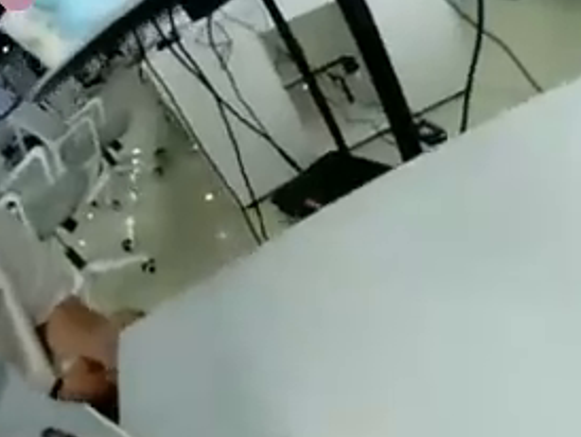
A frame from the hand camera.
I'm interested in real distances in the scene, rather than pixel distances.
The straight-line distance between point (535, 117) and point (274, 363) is 9.5 inches.
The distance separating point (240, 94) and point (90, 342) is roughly 48.0 inches.
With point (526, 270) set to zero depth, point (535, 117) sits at 3.6 inches.
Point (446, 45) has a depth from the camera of 70.1 inches.
